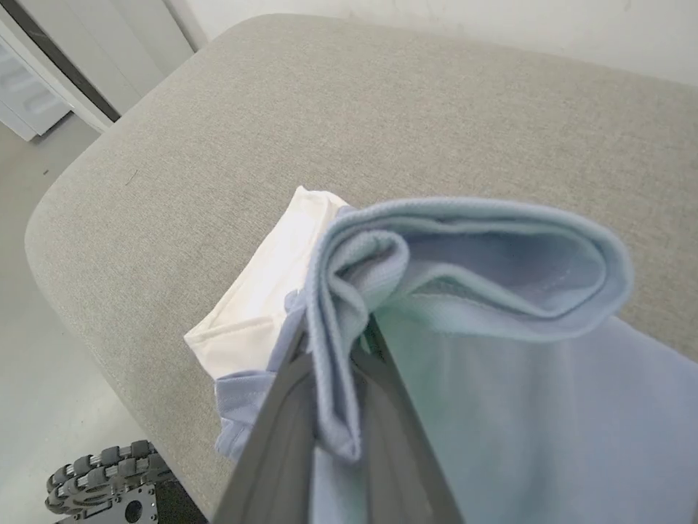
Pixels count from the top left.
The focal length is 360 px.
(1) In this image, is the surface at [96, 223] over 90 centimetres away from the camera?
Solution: No
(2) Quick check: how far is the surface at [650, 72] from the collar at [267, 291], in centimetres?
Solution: 52 centimetres
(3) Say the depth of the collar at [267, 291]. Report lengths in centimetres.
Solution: 26 centimetres
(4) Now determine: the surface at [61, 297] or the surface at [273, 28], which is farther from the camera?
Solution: The surface at [273, 28]
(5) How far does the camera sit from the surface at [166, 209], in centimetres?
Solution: 35 centimetres
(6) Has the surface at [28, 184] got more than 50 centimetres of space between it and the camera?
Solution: Yes
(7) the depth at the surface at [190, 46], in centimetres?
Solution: 107 centimetres
